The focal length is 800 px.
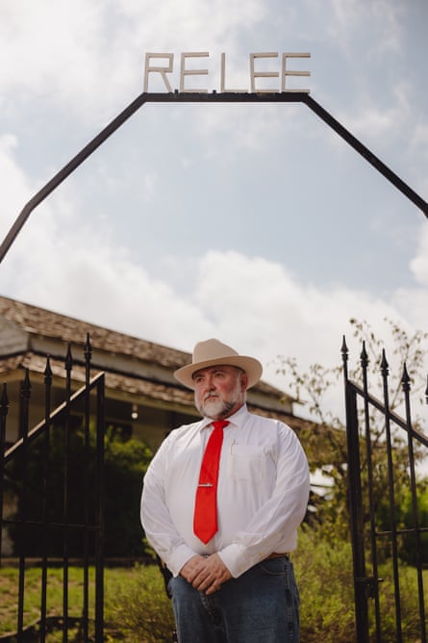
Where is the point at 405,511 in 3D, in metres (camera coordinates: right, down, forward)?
(3.54, 3.51, 14.84)

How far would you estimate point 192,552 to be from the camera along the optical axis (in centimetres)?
397

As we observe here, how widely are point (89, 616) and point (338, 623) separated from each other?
302 centimetres

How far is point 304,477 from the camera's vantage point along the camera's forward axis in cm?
399

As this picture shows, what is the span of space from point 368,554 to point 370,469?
174 inches

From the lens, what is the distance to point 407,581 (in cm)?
827

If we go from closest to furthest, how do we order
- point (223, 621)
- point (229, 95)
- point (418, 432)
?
point (223, 621), point (418, 432), point (229, 95)

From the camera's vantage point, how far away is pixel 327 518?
980cm

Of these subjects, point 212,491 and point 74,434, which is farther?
point 74,434

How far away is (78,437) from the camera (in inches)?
527

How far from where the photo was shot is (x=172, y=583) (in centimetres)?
403

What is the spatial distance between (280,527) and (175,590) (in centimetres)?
65

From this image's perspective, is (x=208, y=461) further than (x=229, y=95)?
No

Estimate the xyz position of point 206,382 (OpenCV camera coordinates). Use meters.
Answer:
(-0.04, 0.33, 4.38)

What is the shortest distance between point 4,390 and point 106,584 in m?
6.25

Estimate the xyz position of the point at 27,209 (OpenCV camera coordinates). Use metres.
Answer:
(-1.30, -0.78, 5.58)

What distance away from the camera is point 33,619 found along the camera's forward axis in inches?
330

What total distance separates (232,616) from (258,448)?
32.0 inches

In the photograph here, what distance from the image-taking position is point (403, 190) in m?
5.55

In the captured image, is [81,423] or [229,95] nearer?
[229,95]

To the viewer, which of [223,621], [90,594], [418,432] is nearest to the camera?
[223,621]

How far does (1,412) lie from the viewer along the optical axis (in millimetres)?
4738

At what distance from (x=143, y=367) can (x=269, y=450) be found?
13.2 meters
